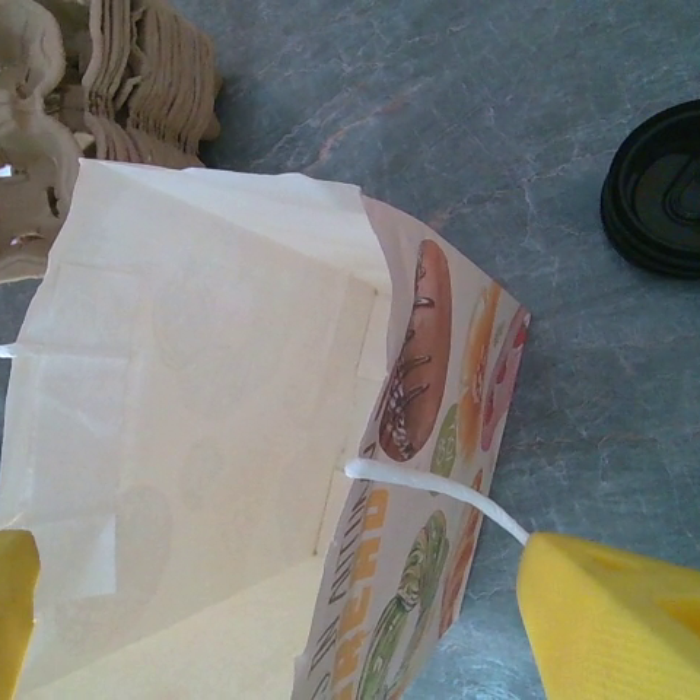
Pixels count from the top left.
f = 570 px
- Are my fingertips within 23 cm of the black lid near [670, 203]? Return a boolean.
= false
